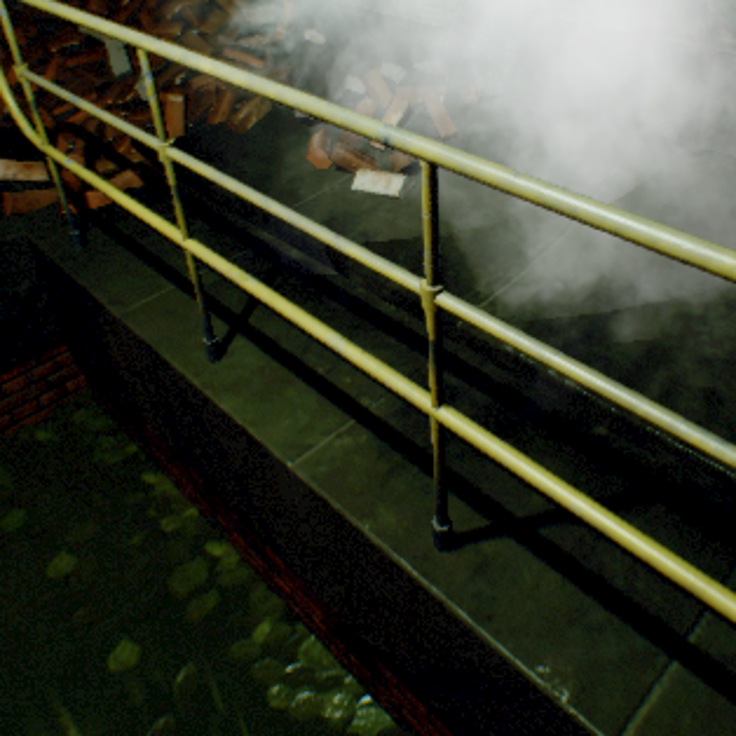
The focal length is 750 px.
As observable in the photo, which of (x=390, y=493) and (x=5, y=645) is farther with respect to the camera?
(x=5, y=645)

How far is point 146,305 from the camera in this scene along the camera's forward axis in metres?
3.42

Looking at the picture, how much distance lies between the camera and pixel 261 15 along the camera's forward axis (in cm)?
495

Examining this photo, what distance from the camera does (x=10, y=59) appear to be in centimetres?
520

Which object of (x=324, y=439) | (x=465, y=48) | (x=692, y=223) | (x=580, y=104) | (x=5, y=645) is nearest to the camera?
(x=324, y=439)

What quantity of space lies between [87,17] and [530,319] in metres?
1.95

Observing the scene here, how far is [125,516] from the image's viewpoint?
562 centimetres

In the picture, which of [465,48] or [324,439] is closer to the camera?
[324,439]

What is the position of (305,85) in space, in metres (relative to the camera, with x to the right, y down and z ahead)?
(-0.40, -1.82, 4.59)

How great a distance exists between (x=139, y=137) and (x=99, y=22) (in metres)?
0.40

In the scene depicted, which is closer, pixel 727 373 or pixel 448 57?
pixel 727 373

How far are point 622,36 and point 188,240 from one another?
2.23 m

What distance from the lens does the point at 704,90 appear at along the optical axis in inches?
120

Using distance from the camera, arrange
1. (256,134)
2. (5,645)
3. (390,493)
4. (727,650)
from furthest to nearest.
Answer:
(5,645) > (256,134) > (390,493) > (727,650)

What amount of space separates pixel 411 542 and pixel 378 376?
57 centimetres

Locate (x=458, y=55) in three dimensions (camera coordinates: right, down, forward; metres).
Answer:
(0.50, -1.73, 3.87)

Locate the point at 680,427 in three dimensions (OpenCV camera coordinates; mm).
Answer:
(576, 100, 1384)

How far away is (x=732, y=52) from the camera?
2.91m

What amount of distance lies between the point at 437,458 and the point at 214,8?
419cm

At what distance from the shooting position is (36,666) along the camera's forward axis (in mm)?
5733

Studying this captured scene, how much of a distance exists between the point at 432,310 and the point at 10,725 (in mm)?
5408

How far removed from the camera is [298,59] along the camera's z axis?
4.74m

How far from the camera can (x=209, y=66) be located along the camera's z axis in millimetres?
1981
